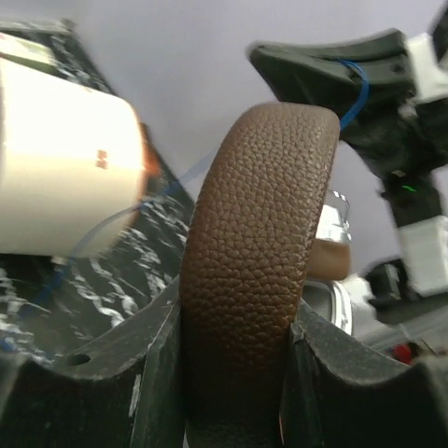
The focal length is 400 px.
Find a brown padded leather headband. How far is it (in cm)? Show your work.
Location: (260, 201)
Endpoints: (182, 263), (302, 286)
Apparent size = sqrt((302 - 182)^2 + (286 - 263)^2) = 122 px
Physical size ≈ 3.2 cm
Depth = focal length * physical size / apparent size = 400 * 3.2 / 122 = 10.5 cm
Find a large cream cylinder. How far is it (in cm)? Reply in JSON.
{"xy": [46, 173], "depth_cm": 45.1}
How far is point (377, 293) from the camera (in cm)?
63.5
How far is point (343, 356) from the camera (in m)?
0.08
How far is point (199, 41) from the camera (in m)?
0.88
